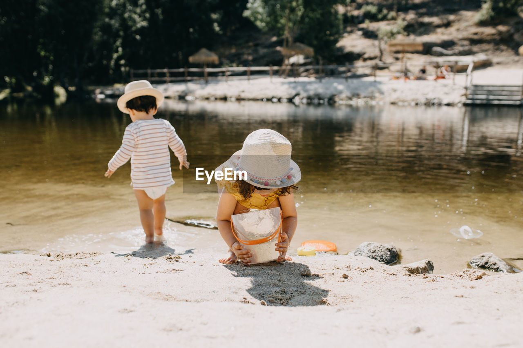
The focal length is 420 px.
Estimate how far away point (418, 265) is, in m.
3.201
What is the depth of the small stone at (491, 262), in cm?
348.8
